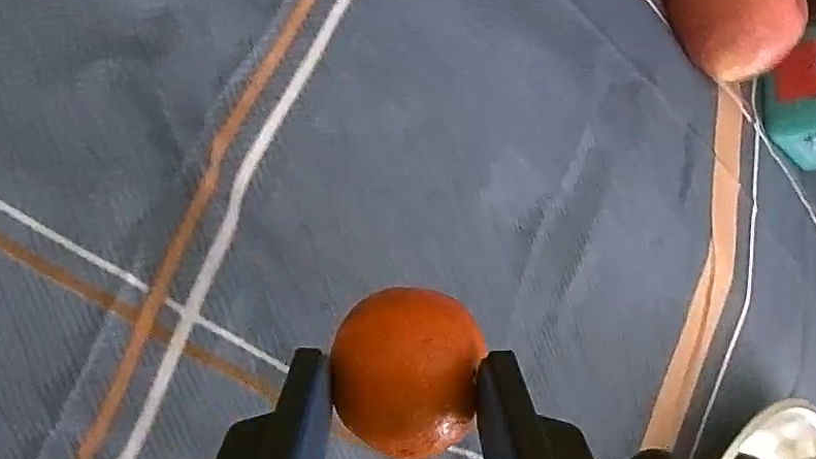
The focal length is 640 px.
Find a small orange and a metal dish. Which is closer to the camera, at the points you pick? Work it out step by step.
Small orange: pixel (405, 356), depth ≈ 11.5 cm
Metal dish: pixel (789, 435), depth ≈ 28.3 cm
Compare the depths: 11.5 < 28.3
Closer: small orange
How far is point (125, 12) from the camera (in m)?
0.15
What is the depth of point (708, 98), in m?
0.29
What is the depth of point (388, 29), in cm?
19.6
